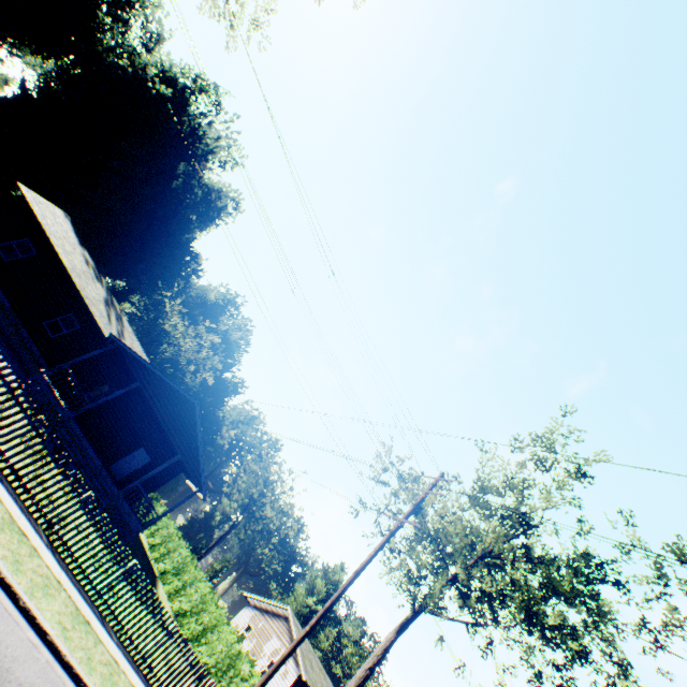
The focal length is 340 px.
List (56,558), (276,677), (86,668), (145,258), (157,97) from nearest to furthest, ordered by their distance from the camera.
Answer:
(86,668)
(56,558)
(276,677)
(157,97)
(145,258)

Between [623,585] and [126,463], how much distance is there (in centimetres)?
2909

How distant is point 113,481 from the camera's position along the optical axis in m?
20.2

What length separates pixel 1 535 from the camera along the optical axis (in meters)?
6.72

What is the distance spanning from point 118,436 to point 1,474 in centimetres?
1655

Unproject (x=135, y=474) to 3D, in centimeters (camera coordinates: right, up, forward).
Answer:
(-1425, -902, 2356)

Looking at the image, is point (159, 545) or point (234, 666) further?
point (159, 545)

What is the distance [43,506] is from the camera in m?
9.07

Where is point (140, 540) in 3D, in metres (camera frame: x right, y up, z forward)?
(-15.71, -15.21, 26.53)

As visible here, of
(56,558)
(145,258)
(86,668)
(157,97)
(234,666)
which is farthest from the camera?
(145,258)

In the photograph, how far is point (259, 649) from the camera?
29.6m

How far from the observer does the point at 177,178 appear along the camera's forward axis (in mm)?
45312

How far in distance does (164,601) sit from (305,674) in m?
12.8

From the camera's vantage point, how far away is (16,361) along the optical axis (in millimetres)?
19875

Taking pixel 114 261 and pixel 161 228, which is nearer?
pixel 161 228

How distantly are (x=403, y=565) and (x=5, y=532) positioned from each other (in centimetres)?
1869

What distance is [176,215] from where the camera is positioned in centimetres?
4669

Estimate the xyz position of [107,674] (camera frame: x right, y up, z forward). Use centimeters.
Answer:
(-526, -739, 767)

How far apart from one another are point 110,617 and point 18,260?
21098mm

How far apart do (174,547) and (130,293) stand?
158 ft

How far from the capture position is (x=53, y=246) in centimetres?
2081

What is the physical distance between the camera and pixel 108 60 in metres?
48.8
